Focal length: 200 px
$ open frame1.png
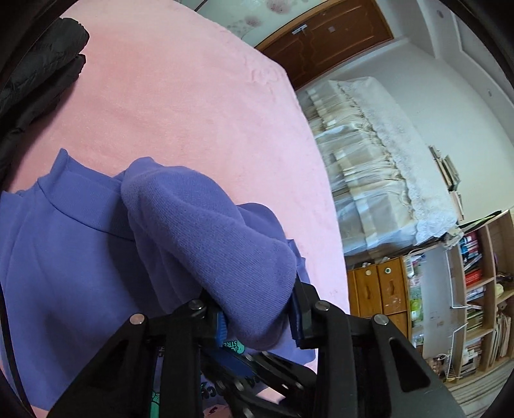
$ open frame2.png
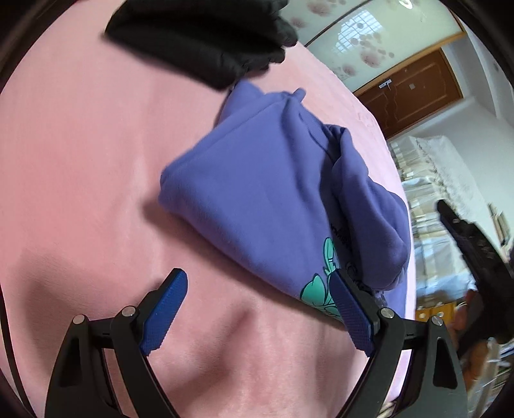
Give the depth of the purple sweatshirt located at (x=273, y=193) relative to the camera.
16.2 cm.
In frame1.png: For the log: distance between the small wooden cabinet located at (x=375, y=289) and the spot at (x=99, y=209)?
Roughly 124.2 cm in a straight line.
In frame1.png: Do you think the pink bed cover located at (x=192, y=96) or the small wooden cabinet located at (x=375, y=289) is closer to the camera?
It's the pink bed cover.
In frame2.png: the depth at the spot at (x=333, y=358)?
Around 16.9 cm.
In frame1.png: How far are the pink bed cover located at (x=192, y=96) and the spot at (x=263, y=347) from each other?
Roughly 40.8 cm in a straight line.
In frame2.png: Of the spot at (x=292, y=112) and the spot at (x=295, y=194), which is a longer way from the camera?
The spot at (x=292, y=112) is the farther one.
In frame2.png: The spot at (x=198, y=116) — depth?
Roughly 17.9 cm.
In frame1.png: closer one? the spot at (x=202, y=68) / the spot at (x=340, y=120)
The spot at (x=202, y=68) is the nearer one.
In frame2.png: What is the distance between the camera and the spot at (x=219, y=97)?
It's 20.8 cm away.
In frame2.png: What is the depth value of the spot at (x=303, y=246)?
It's 15.8 cm away.
